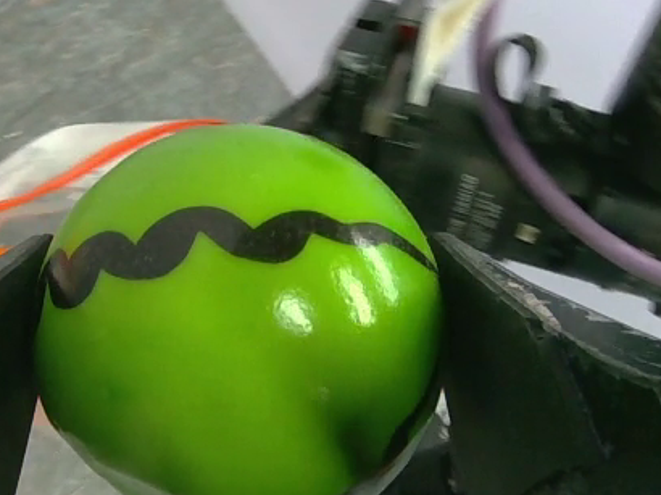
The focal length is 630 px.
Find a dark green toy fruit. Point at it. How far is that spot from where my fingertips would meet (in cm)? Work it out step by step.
Where the fingertips would meet: at (240, 248), depth ~ 14.9 cm
Dark green toy fruit: at (237, 336), depth ~ 9.4 cm
Forward = object depth - fingertip depth = 9.4 - 14.9 = -5.5 cm
Right of the fingertips ~ 0.1 cm
Down from the fingertips ~ 0.6 cm
Total distance = sqrt(forward**2 + right**2 + down**2) = sqrt((-5.5)**2 + 0.1**2 + 0.6**2) = 5.5 cm
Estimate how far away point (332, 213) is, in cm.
10.4
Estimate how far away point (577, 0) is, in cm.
62.5
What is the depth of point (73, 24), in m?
0.63
